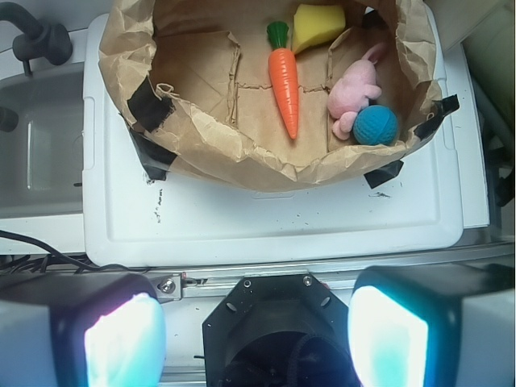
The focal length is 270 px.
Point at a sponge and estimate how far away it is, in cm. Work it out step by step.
Position in the image: (316, 24)
Edge pixels: (292, 29), (342, 31)
Apparent size = sqrt((342 - 292)^2 + (31 - 29)^2) = 50 px
Real size ≈ 5.2 cm
Depth = focal length * real size / apparent size = 270 * 5.2 / 50 = 28.1 cm
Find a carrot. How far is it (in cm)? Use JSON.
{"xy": [284, 79], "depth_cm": 26.7}
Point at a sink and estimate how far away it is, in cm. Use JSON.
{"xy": [40, 154], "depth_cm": 29.1}
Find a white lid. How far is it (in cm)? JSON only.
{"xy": [282, 218], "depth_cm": 27.7}
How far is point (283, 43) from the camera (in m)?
0.275
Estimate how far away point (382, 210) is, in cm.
27.5
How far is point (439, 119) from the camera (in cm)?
15.9
